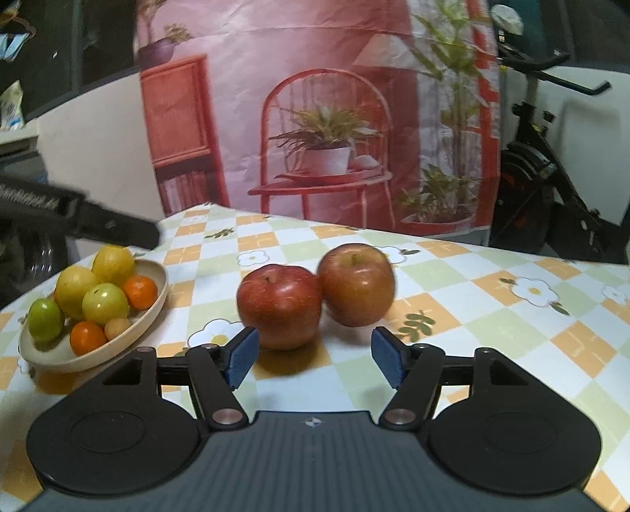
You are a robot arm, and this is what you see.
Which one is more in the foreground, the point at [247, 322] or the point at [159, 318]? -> point at [247, 322]
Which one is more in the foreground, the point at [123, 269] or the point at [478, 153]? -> point at [123, 269]
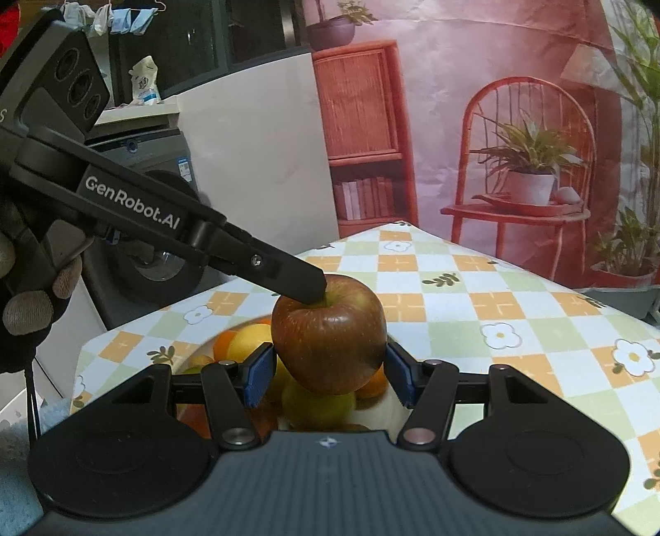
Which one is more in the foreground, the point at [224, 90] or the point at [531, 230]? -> point at [531, 230]
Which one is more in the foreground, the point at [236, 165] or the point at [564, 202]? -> point at [564, 202]
